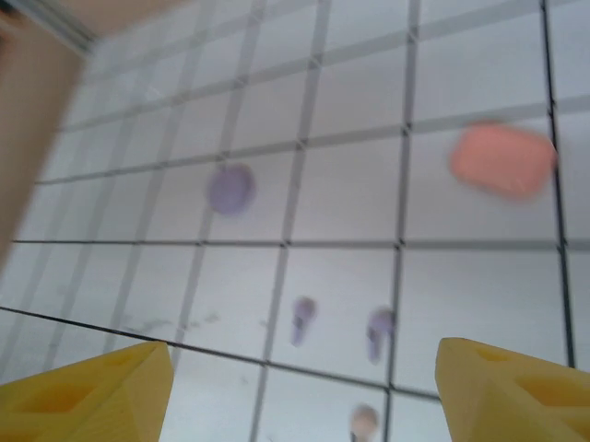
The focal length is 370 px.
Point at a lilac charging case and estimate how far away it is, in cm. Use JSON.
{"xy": [232, 188], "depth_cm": 36.4}
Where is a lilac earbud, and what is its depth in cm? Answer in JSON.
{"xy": [380, 327], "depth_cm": 25.6}
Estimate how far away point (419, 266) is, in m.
0.259
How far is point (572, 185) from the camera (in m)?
0.230
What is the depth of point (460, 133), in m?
0.279
